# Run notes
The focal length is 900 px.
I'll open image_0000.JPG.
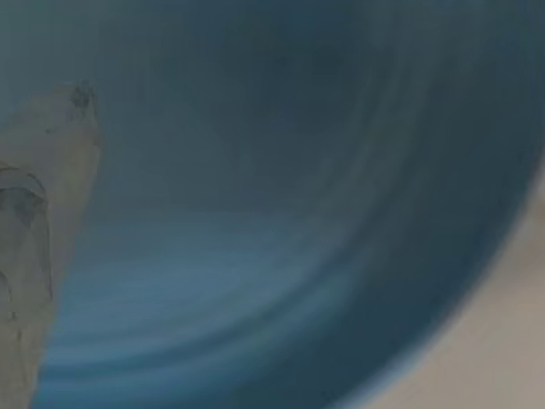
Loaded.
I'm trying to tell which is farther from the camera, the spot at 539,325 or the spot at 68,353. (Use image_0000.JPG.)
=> The spot at 68,353
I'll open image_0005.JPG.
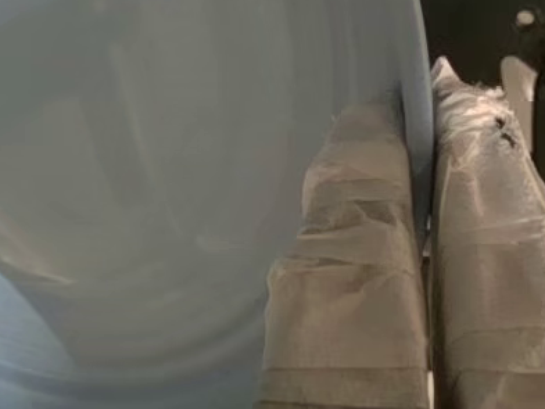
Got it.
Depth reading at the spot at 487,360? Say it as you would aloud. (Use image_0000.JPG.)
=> One hundred sixty-nine millimetres
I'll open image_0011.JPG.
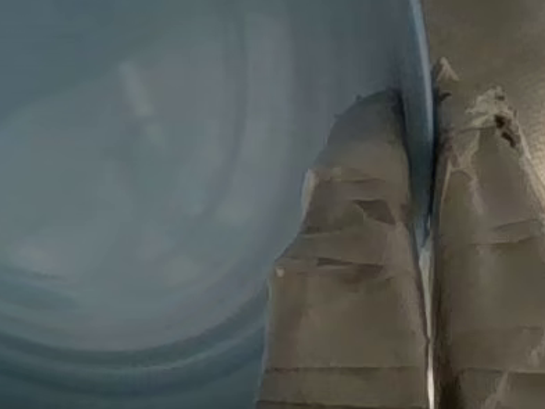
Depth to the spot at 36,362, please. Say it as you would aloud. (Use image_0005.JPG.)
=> Two hundred nine millimetres
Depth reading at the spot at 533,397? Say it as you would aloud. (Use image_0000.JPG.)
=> One hundred sixty-nine millimetres
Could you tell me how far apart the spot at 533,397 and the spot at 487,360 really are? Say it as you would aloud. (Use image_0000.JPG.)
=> Eleven millimetres
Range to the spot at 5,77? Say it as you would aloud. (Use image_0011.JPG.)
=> One hundred ninety-eight millimetres
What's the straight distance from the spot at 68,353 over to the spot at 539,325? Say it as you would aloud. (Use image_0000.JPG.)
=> Ninety-seven millimetres
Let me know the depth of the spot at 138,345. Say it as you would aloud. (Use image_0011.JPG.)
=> Two hundred five millimetres
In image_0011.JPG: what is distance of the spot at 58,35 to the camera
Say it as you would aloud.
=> One hundred eighty-nine millimetres
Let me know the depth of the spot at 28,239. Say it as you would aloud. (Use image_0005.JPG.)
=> Two hundred six millimetres
